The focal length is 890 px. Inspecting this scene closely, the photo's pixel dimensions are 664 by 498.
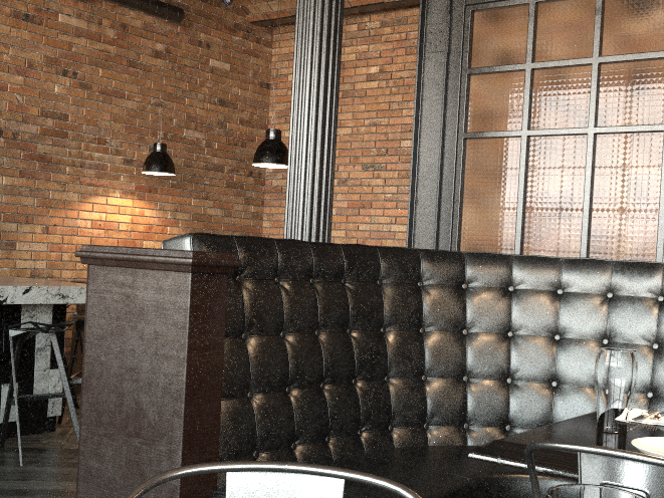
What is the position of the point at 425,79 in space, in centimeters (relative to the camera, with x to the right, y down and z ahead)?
(46, -82, 436)

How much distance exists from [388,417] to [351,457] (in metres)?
0.26

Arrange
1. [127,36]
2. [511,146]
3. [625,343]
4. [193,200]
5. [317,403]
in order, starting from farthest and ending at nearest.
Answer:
[193,200]
[127,36]
[511,146]
[625,343]
[317,403]

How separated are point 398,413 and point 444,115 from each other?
167 cm

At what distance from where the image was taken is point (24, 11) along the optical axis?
7106 millimetres

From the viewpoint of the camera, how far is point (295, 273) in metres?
2.88

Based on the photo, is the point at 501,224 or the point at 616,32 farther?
the point at 501,224

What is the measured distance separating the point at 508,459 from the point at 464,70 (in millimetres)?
2612

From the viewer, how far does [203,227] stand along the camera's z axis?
8720mm

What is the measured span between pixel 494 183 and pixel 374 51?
4.83 m

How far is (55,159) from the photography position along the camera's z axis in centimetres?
736

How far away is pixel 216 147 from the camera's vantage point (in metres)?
8.82

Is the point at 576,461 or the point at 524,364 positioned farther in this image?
the point at 524,364

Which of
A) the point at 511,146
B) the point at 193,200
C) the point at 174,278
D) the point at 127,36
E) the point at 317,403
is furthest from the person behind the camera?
the point at 193,200

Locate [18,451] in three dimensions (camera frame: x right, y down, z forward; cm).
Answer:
(-171, 111, 486)

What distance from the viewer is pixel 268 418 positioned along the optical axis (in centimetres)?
266

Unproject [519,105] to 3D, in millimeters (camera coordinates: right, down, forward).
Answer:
(855, -650, 4059)

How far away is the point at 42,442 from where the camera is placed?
5.11 metres

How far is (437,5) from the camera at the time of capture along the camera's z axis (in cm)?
434

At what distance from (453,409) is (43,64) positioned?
5.28m

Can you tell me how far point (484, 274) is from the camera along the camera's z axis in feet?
11.0

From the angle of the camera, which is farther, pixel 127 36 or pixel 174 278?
pixel 127 36

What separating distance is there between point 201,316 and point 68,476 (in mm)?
2416
